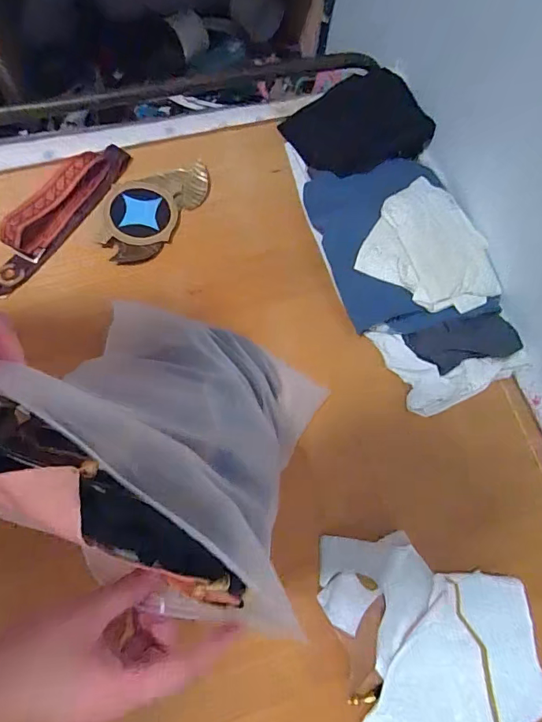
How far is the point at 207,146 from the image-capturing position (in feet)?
2.481

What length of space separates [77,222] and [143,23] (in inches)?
30.62

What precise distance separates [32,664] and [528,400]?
651 millimetres

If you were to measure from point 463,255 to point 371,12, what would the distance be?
2.980 ft

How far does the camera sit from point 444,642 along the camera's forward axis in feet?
1.744

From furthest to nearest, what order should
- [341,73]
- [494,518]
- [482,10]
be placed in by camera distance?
1. [482,10]
2. [341,73]
3. [494,518]

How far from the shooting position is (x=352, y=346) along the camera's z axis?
0.653 m

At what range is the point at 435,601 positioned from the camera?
544mm

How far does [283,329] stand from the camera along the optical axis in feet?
2.140

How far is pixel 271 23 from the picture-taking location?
1105 mm

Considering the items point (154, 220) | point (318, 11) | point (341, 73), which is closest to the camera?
point (154, 220)

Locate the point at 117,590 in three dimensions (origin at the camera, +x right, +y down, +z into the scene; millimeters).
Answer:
(-99, 147, 283)

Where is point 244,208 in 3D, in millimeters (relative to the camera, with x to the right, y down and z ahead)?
(-44, -248, 719)

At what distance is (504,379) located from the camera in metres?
0.642

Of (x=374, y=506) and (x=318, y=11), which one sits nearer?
(x=374, y=506)

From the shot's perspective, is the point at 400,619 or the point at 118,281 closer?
the point at 400,619

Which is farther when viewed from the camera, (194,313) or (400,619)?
(194,313)

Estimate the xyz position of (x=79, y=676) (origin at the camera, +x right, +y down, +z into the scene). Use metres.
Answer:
(-0.106, 0.175, 0.244)

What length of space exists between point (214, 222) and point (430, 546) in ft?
1.906

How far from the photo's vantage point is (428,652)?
527 millimetres

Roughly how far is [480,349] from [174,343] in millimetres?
423

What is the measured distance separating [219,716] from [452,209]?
0.751 meters

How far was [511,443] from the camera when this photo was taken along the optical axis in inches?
24.35
